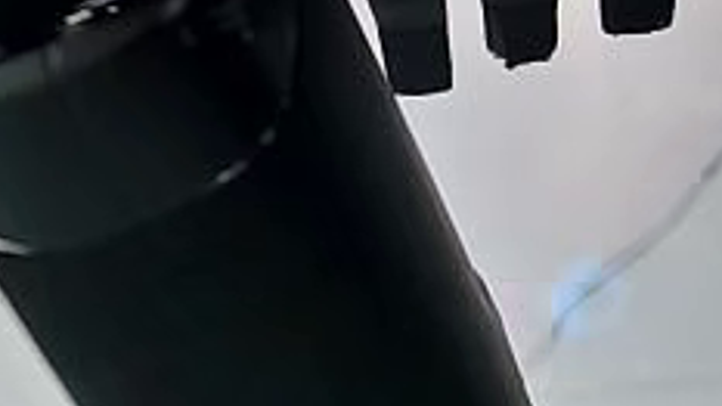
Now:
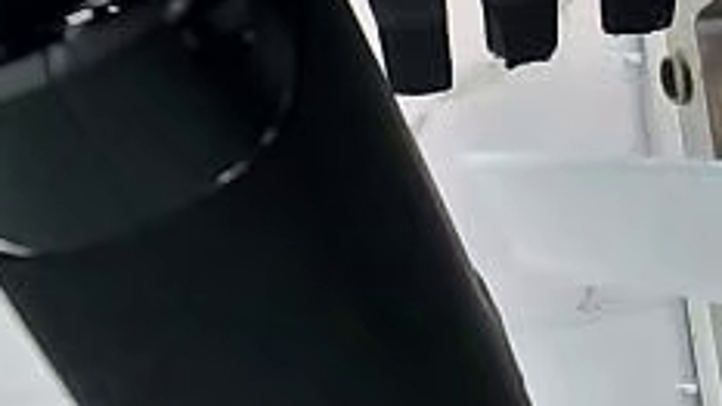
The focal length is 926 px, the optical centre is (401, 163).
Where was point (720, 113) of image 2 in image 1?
out of view
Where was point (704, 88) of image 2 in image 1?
out of view
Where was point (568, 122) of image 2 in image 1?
out of view
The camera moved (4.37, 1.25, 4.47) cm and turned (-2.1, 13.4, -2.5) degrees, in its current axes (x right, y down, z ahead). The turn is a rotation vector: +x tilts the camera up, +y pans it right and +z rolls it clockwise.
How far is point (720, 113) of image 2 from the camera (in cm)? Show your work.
Same point in image 1: out of view, so can't triangulate
Depth by eye ≈ 40.8 cm
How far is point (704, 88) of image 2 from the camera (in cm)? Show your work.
Same point in image 1: out of view, so can't triangulate
Depth by eye ≈ 41.0 cm
